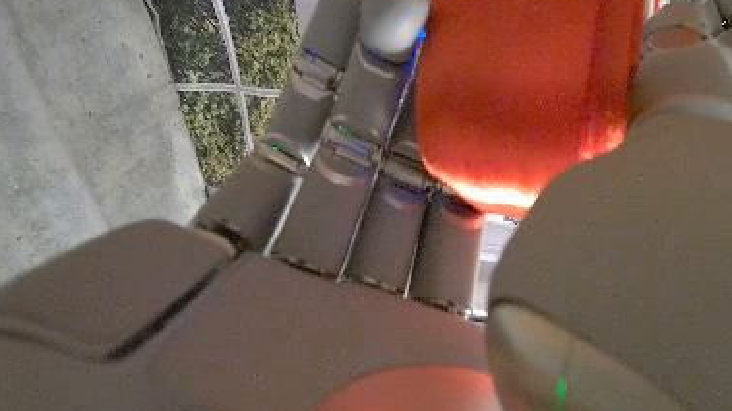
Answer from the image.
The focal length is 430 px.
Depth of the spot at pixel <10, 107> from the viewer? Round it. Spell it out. sixty-six centimetres
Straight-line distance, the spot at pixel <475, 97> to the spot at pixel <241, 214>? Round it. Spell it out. six centimetres
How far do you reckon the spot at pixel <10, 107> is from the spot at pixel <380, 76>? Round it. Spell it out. seventy-three centimetres
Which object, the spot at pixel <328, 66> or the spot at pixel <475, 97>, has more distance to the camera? the spot at pixel <328, 66>
